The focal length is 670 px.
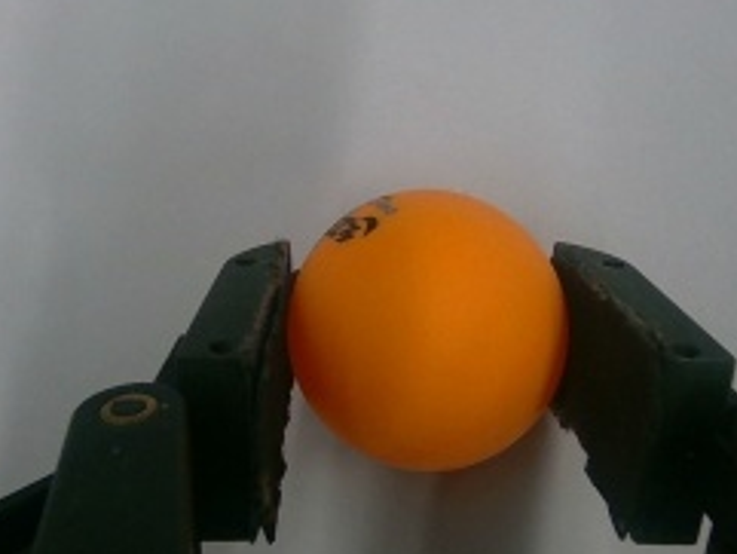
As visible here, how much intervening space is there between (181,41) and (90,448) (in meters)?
0.10

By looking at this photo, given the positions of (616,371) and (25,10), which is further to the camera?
(25,10)

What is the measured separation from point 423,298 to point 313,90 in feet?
0.23

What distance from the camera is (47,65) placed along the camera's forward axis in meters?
0.14

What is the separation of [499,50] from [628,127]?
2.8 centimetres

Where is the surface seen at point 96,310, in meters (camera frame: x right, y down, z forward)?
(-0.053, 0.006, 0.128)

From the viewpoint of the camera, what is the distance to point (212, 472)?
71mm

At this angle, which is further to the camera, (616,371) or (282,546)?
(282,546)

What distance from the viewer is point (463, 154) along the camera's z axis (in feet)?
0.41

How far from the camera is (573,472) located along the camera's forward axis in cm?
11.8

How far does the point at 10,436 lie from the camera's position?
127 millimetres

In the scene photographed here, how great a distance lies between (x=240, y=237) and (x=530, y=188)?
56mm

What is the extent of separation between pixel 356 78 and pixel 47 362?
0.08m

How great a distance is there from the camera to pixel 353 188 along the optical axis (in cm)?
12.6

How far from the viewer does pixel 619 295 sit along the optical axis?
3.15 inches

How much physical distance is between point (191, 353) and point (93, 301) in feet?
0.23

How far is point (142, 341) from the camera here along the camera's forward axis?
0.416 feet

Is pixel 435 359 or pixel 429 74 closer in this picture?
pixel 435 359

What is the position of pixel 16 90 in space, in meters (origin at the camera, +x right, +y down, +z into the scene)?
(-0.073, -0.039, 0.135)

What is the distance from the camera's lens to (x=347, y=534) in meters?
0.12

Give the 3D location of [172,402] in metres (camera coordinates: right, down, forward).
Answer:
(-0.020, 0.013, 0.067)
